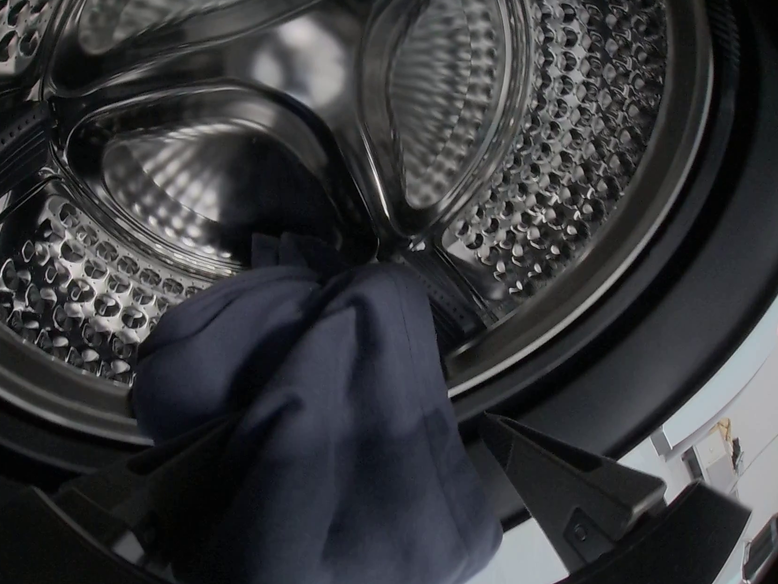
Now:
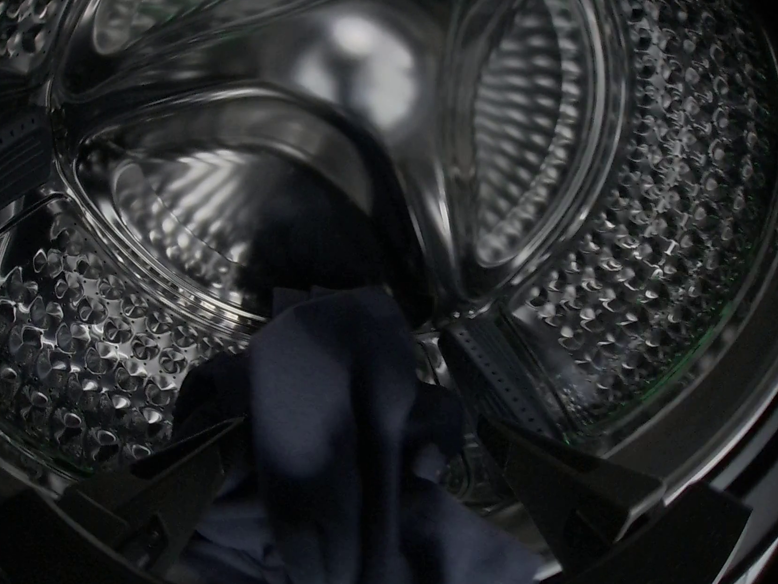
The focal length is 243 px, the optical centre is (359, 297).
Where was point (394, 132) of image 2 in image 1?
[330, 106]
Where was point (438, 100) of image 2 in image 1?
[360, 82]
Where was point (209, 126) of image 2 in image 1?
[183, 111]
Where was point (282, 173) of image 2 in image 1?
[246, 143]
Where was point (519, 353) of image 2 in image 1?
[448, 273]
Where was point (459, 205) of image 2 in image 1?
[384, 162]
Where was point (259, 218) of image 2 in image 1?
[230, 181]
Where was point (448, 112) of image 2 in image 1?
[368, 90]
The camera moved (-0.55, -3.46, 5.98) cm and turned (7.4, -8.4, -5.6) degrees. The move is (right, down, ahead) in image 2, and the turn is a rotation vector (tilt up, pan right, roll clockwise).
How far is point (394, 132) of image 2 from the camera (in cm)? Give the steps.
Match in image 1: (330, 106)
Lens distortion: too large to triangulate
Estimated depth ≈ 13.1 cm
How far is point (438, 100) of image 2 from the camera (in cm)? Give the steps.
Match in image 1: (360, 82)
Lens distortion: too large to triangulate
Estimated depth ≈ 11.6 cm
